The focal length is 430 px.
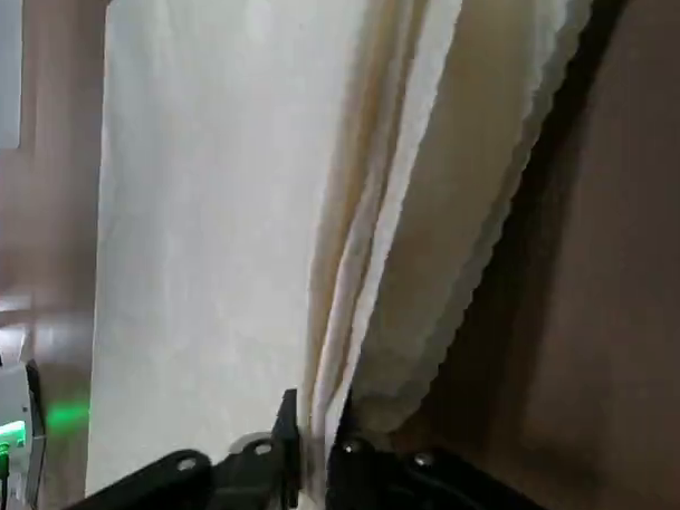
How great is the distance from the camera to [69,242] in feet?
1.671

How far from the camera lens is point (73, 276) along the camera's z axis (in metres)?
0.497

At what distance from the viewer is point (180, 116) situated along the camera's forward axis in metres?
0.273

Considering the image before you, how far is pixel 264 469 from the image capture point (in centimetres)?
10.1

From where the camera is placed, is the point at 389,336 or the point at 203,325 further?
the point at 203,325

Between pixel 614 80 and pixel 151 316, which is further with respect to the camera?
pixel 151 316

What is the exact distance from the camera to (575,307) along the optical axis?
4.19 inches

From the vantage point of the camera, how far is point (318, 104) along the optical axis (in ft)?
0.587

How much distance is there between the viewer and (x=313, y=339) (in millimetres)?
121

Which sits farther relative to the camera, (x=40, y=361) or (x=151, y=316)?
(x=40, y=361)

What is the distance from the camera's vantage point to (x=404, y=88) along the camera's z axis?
0.342 ft

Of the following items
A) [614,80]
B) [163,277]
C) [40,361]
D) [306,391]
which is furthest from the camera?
[40,361]

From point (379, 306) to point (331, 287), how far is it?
1.4 centimetres

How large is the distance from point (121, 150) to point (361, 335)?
0.996 ft

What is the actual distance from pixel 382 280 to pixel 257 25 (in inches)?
6.19

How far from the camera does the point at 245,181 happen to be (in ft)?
0.724

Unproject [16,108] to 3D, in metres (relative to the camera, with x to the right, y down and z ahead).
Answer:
(-0.586, -0.265, 0.784)

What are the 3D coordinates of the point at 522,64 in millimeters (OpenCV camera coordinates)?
(44, -46, 103)

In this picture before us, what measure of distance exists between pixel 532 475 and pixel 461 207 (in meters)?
0.075

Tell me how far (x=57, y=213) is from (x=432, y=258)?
59.3 centimetres

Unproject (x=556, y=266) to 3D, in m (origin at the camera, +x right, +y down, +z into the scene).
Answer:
(0.056, 0.003, 0.110)

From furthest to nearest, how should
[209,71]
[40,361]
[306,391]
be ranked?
[40,361] > [209,71] > [306,391]

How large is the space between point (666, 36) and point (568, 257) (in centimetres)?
5.2
